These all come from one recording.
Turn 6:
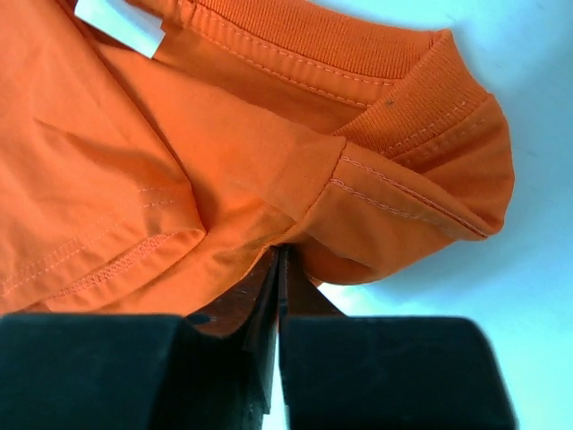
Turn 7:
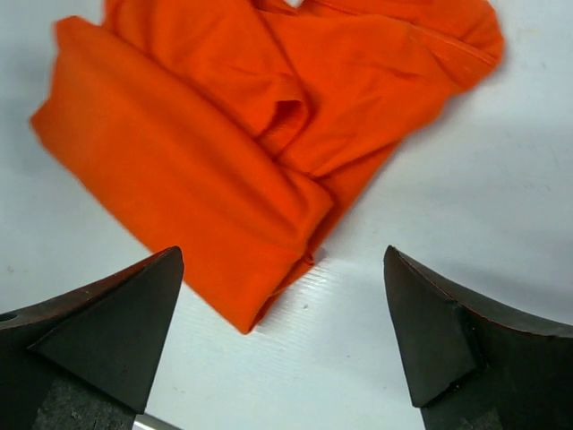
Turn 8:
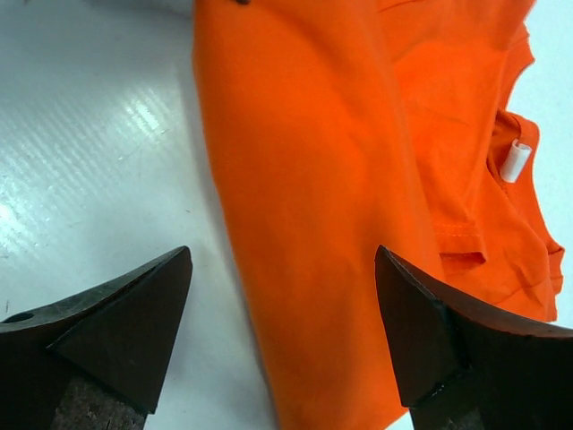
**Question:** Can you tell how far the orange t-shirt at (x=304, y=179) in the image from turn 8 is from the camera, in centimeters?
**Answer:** 16.4 cm

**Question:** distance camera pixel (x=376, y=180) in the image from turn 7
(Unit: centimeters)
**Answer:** 23.6 cm

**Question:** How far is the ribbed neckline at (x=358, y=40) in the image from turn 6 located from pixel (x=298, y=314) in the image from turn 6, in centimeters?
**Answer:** 9.0 cm

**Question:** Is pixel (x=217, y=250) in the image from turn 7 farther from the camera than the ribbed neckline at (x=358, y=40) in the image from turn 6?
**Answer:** yes

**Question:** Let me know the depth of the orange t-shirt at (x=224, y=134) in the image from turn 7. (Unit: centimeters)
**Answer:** 23.9 cm

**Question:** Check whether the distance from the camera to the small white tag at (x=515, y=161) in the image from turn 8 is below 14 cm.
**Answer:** no

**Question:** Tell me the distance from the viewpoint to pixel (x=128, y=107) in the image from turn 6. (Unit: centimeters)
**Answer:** 14.6 cm

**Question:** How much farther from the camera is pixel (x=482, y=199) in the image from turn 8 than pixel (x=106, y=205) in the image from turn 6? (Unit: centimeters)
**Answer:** 8.4 cm

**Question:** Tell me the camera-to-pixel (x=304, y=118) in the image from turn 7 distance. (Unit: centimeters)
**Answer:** 23.0 cm

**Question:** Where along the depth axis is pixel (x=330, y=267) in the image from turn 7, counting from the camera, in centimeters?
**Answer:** 25.0 cm

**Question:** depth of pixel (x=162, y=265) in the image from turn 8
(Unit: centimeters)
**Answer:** 12.1 cm

